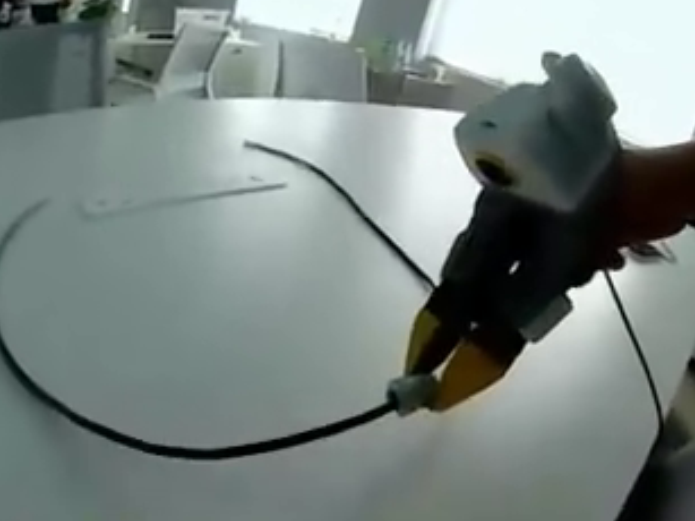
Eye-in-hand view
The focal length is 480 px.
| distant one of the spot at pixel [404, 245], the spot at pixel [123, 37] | The spot at pixel [123, 37] |
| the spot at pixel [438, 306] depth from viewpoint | 0.283 m |
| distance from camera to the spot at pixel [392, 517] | 0.254 m |
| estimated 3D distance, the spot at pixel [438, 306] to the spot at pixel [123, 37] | 4.108 m |
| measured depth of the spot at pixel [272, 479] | 0.264 m |
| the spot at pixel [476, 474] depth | 0.293 m |
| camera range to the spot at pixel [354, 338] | 0.406 m |
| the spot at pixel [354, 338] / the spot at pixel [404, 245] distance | 0.218 m |
